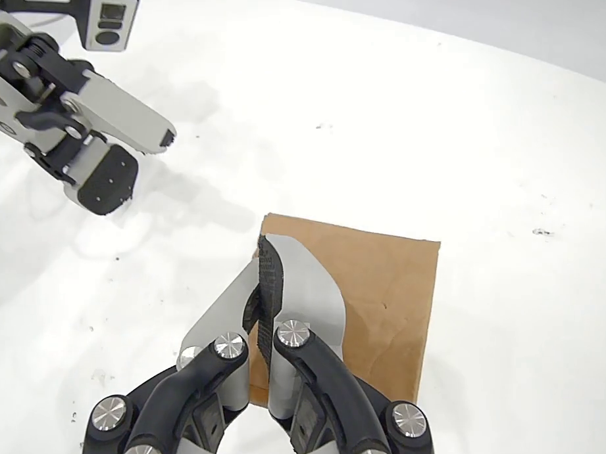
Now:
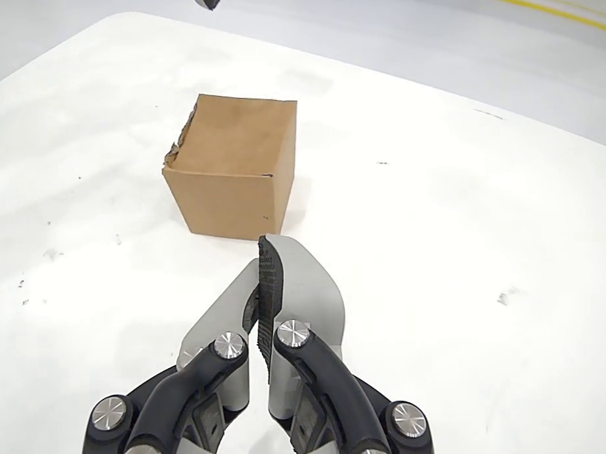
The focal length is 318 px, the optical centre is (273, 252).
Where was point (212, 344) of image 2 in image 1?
on the gripper
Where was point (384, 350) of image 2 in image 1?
out of view
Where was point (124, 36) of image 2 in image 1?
[145, 18]
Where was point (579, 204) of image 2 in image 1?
out of view
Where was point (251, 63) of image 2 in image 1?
[319, 48]
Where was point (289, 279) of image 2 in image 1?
moved
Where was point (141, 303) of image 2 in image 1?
out of view
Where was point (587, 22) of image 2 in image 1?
out of view
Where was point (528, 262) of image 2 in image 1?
out of view
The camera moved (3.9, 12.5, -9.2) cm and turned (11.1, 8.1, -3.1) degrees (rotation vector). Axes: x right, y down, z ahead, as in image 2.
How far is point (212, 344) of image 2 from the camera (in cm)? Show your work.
Match in image 1: it moves with the camera, so can't triangulate
Depth ~ 8.5 cm
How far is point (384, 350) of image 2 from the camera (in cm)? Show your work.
Match in image 1: out of view, so can't triangulate
Depth ~ 22.3 cm
